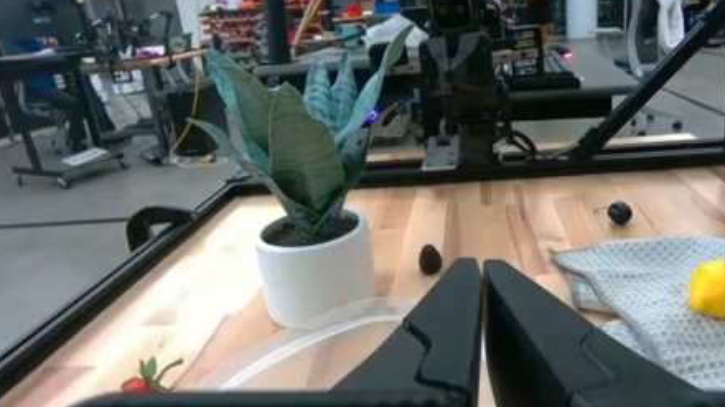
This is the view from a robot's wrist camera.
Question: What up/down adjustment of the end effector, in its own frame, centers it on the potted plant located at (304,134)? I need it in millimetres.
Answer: down: 37

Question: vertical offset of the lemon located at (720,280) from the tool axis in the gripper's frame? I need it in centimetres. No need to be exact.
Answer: down: 13

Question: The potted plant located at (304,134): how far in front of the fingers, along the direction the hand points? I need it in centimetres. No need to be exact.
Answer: 27

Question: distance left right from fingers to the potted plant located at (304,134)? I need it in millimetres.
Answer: left: 101

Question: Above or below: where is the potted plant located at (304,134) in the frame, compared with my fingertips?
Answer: above

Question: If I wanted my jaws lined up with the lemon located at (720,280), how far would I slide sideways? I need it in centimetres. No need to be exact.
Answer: right: 19

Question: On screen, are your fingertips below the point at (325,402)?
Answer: no

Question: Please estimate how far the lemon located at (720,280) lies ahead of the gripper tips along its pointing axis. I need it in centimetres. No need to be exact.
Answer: 23

